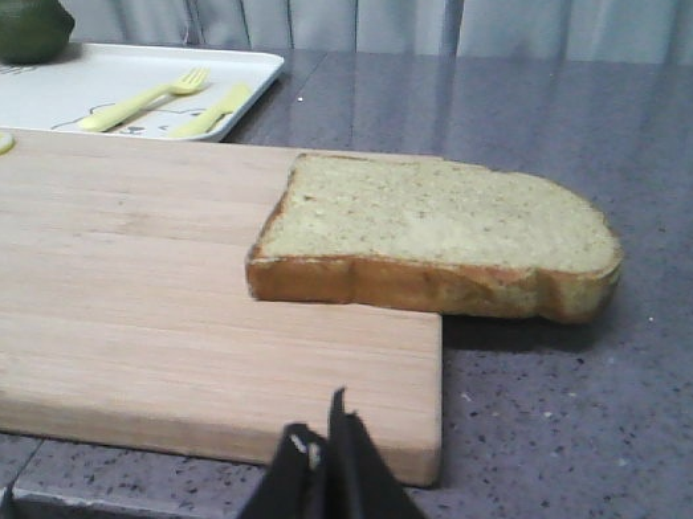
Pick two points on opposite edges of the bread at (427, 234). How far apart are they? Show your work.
True span ≈ 14.0 cm
Endpoints: (266, 222), (620, 250)
Apparent span = √((620 - 266)² + (250 - 222)²) = 355 px
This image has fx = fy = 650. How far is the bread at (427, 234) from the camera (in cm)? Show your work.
Depth = focal length · true span / apparent span = 650 · 14.0 / 355 = 25.6 cm
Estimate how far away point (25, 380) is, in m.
0.208
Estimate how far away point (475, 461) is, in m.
0.201
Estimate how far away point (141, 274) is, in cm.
26.5
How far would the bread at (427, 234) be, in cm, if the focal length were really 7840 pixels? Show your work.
Depth = focal length · true span / apparent span = 7840 · 14.0 / 355 = 309.2 cm
